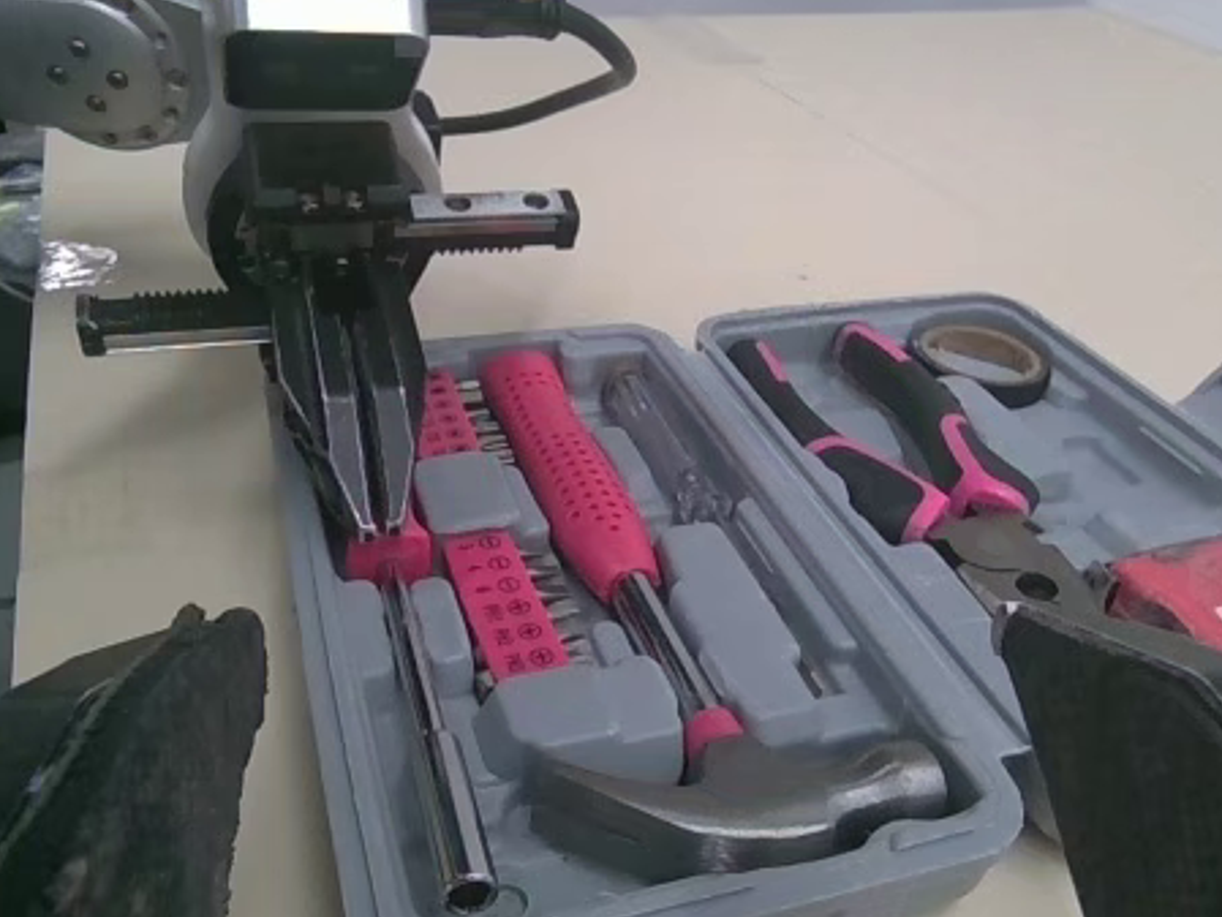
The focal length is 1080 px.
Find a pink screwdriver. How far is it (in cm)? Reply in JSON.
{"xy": [602, 540], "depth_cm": 24.5}
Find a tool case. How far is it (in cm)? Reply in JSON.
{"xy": [845, 640], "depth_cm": 22.5}
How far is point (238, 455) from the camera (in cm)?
28.7
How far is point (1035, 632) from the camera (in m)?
0.095
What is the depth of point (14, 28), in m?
0.284
